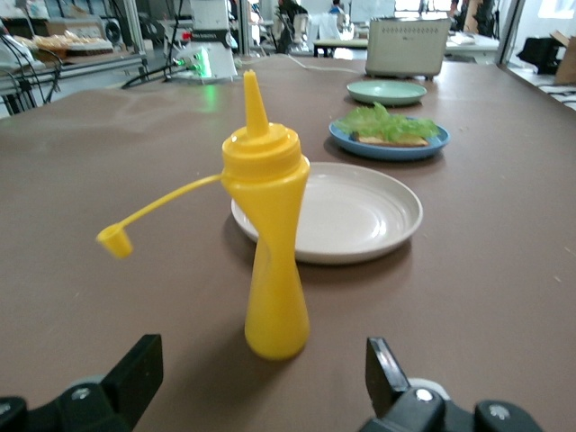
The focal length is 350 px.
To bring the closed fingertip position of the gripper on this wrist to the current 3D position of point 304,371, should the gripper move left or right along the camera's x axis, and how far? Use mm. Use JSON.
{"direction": "right", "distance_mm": 20}

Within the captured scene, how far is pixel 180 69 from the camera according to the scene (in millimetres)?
1112

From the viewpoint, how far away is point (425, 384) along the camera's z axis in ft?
0.698

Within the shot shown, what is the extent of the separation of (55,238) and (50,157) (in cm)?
26.1

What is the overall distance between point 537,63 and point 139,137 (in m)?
1.394

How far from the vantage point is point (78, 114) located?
2.473ft

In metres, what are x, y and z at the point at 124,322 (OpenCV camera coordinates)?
(-0.122, 0.078, 0.255)

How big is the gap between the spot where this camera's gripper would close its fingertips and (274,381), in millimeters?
66

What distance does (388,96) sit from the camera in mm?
809

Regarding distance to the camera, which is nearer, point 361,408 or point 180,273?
point 361,408

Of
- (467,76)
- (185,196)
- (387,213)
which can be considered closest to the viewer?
(387,213)

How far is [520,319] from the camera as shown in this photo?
10.17 inches

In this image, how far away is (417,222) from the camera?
325mm

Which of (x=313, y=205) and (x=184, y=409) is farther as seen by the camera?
(x=313, y=205)

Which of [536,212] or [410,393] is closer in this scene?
[410,393]

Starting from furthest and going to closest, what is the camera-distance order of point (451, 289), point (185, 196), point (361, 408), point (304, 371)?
point (185, 196)
point (451, 289)
point (304, 371)
point (361, 408)

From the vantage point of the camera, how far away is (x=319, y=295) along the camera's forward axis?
0.919 ft

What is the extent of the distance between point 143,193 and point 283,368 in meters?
0.306

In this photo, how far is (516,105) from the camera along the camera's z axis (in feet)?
2.776

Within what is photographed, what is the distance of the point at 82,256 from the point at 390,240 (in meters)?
0.289

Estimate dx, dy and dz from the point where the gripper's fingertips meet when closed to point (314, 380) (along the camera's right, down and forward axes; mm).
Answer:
(26, 42, 52)

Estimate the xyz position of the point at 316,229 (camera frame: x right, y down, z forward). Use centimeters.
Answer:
(2.6, 1.3, 35.4)

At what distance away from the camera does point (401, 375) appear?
0.116 m

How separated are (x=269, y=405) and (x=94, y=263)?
212 millimetres

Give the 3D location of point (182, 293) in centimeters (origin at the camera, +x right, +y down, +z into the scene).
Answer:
(-8.7, 6.2, 28.1)

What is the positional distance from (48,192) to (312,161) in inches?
14.06

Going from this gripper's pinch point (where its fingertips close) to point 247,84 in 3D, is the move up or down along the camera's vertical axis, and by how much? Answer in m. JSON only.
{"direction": "up", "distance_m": 0.121}
